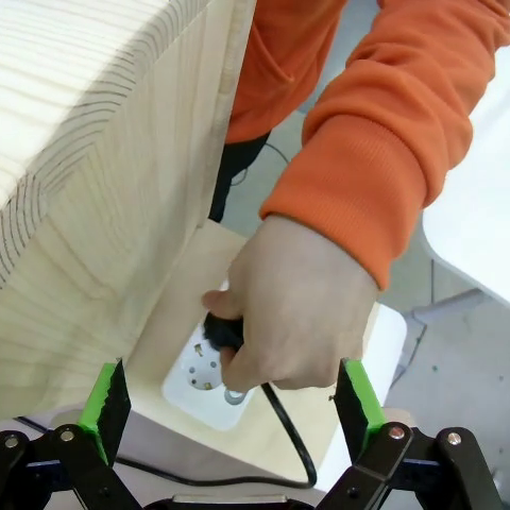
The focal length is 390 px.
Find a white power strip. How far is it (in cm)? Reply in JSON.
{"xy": [193, 388], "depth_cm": 30.1}
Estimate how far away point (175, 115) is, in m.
0.149
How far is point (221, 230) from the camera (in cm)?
38.5
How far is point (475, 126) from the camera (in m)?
0.588
